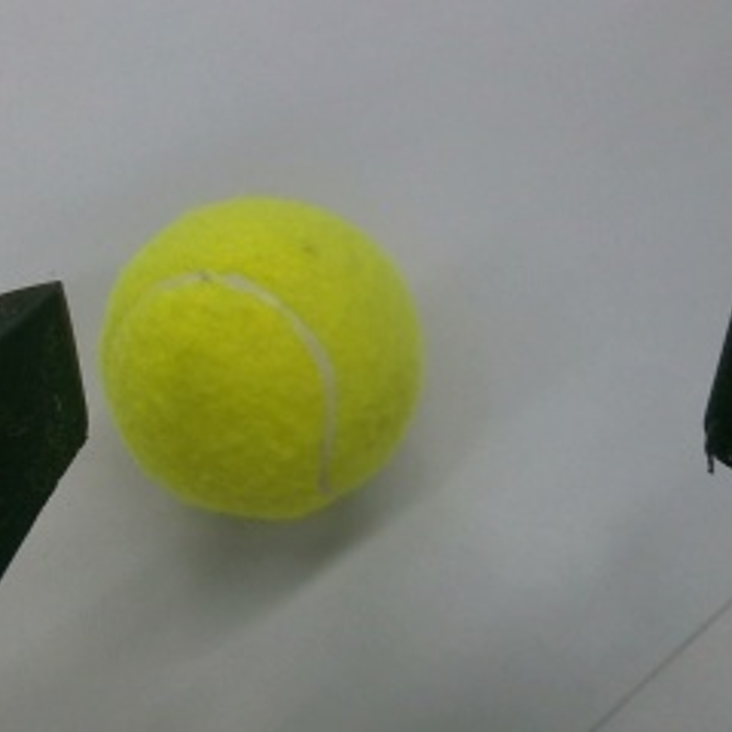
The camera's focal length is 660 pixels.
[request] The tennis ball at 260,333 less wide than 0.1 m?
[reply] yes
